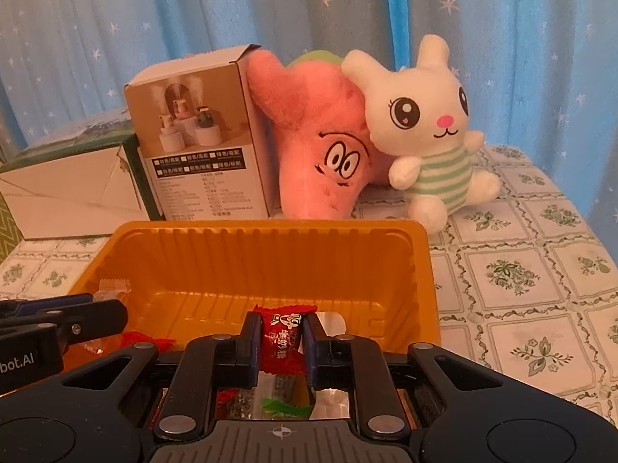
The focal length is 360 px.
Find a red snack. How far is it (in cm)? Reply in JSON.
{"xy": [280, 357], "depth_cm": 12.9}
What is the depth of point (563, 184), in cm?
51.1
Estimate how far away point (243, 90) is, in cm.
33.0
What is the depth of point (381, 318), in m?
0.269
